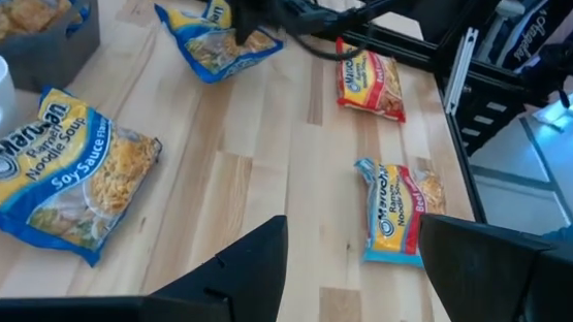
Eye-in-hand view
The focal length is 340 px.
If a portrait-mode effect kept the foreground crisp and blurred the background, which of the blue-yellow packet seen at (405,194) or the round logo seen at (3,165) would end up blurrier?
the blue-yellow packet
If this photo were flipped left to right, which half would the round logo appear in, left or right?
right
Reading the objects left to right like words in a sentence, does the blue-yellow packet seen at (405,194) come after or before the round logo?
after
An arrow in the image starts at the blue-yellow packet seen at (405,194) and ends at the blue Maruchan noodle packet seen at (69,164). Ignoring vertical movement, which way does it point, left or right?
left
